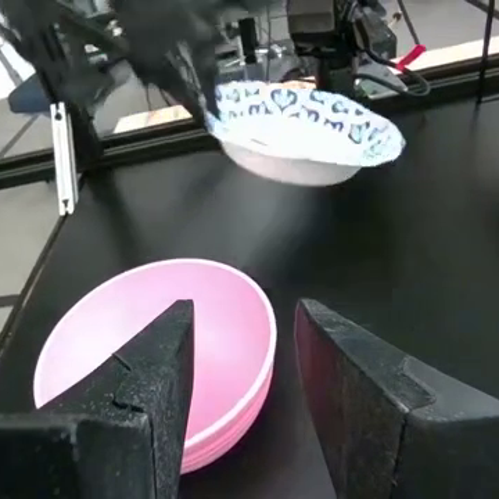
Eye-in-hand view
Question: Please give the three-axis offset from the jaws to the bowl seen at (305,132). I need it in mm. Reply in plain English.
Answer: 80 millimeters to the right, 6 millimeters up and 357 millimeters forward to reach the bowl seen at (305,132).

